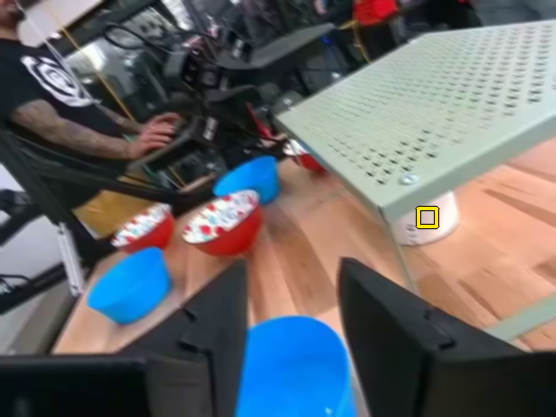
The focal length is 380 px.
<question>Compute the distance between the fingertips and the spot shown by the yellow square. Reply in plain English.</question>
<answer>Something like 273 mm.</answer>
